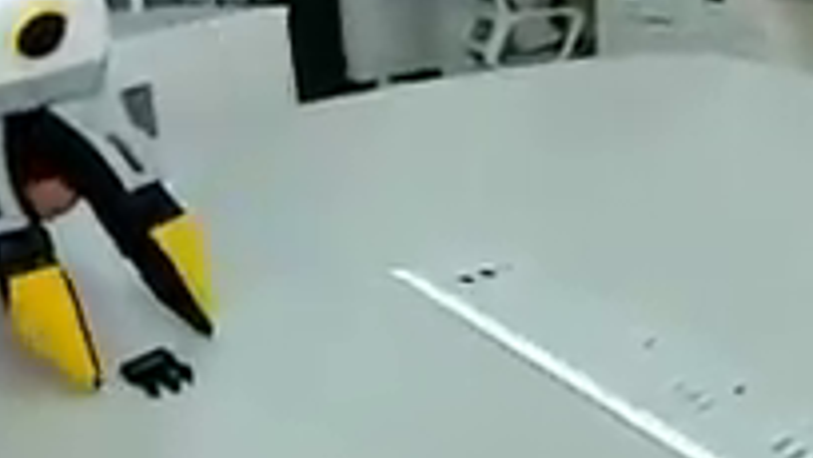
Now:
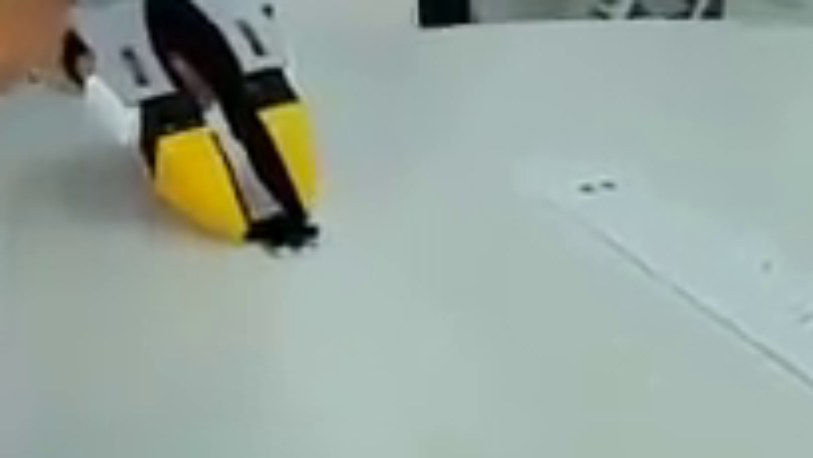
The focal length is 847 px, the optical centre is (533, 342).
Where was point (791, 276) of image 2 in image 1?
[673, 350]
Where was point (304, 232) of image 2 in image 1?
[177, 371]
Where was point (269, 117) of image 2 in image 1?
[158, 233]
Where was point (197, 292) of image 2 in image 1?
[97, 440]
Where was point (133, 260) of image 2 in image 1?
[33, 408]
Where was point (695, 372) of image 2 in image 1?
out of view
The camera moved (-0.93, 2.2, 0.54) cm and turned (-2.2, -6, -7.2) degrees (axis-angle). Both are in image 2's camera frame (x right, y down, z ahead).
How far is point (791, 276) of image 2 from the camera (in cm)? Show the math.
In image 1: (673, 350)
Lens distortion: too large to triangulate
Depth by eye: about 27.9 cm
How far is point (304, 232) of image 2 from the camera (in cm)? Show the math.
In image 1: (177, 371)
Lens distortion: too large to triangulate
Depth by eye: about 30.0 cm
